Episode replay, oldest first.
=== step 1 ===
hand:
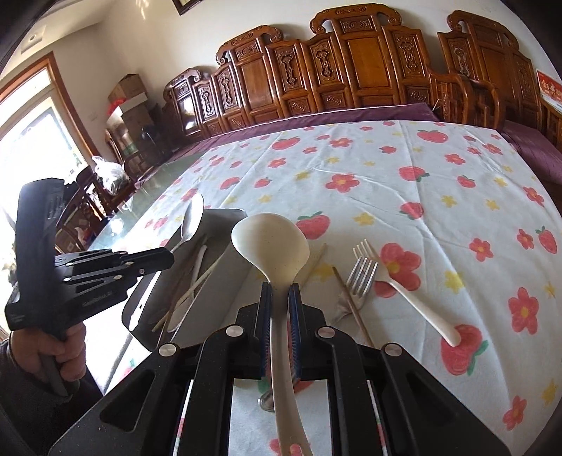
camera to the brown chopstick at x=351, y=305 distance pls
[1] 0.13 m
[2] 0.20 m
[2]
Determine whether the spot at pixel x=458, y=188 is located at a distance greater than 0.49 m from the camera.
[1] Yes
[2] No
[2]
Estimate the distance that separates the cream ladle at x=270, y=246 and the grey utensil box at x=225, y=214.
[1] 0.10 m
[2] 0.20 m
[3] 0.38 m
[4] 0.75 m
[2]
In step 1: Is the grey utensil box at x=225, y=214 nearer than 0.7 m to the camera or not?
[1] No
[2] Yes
[2]
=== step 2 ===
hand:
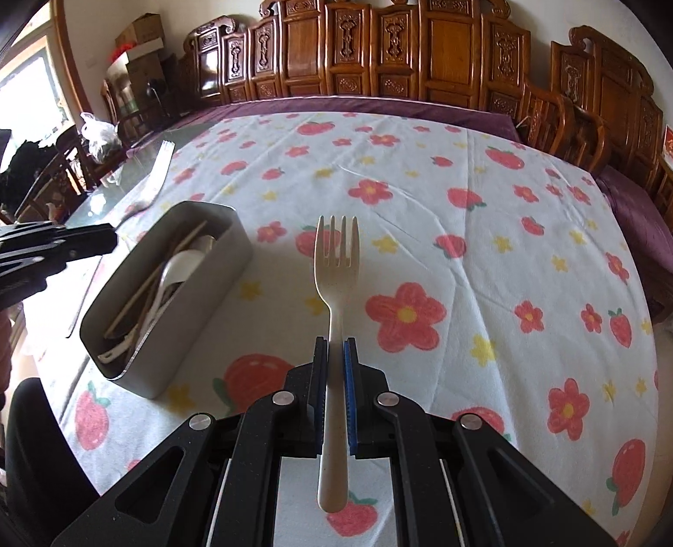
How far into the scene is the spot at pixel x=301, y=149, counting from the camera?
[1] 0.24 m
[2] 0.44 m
[2]
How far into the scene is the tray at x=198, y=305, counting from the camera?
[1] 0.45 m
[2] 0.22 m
[2]
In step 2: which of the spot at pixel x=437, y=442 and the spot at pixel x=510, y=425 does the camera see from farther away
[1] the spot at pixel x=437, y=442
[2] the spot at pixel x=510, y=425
[2]
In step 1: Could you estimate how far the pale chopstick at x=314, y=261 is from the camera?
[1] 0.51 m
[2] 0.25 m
[2]
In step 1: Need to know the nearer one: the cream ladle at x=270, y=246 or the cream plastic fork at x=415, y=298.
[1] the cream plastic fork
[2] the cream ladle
[2]
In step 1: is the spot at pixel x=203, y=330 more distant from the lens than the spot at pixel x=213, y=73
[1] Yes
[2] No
[2]
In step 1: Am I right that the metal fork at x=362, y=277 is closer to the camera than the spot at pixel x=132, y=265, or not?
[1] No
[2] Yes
[1]
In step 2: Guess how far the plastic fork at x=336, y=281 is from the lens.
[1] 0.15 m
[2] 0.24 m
[1]
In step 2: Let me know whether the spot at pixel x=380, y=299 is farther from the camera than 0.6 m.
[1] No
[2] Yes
[1]
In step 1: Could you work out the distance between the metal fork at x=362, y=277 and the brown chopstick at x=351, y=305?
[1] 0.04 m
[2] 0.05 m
[1]
